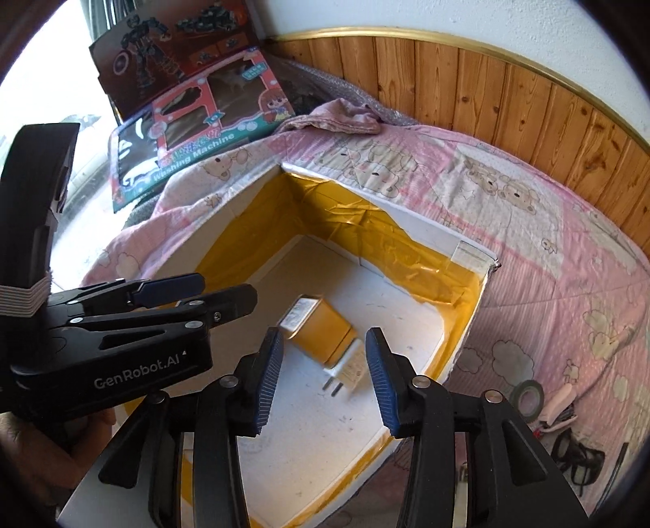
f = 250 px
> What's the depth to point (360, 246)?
Estimated at 268 mm.
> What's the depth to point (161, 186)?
Estimated at 436 mm.
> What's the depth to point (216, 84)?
Estimated at 458 mm.
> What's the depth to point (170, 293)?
Estimated at 157 mm.
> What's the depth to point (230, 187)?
Estimated at 435 mm.
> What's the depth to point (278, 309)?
Estimated at 288 mm.
